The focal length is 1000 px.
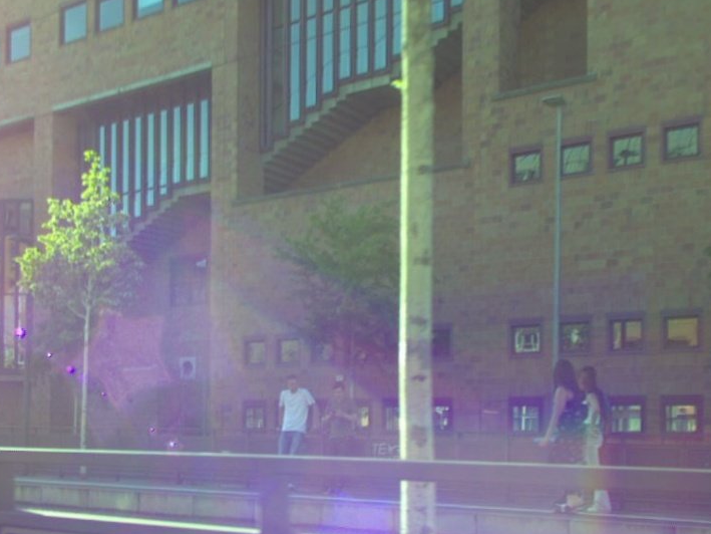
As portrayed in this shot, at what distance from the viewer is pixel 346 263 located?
85.1 ft

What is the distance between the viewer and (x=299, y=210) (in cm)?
3130

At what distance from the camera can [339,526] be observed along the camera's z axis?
12.4m

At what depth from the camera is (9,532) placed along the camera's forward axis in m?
11.1

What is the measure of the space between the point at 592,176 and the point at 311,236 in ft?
22.8

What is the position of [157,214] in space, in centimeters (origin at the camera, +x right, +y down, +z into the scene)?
(-705, -191, 3579)

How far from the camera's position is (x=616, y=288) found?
1054 inches

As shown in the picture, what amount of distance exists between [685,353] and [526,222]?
16.4ft

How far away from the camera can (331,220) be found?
90.5 ft

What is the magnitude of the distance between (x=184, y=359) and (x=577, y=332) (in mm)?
14190

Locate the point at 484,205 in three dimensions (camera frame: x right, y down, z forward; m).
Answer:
(3.24, -1.53, 28.62)

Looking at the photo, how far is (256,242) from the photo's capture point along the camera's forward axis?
32.0 metres

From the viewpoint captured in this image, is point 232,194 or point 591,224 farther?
point 232,194

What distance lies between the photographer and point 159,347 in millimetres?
37875

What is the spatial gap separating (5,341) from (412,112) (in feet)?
127

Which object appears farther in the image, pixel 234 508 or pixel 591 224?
pixel 591 224

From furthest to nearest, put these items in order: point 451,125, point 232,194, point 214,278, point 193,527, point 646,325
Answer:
point 214,278 > point 232,194 > point 646,325 > point 193,527 > point 451,125

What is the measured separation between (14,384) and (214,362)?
302 inches

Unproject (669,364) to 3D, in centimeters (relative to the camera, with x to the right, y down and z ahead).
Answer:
(718, 234, 2598)

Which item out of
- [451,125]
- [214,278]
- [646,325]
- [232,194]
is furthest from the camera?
[214,278]

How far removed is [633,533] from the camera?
35.8ft

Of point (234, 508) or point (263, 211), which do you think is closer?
point (234, 508)

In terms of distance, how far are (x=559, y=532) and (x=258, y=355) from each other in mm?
22742
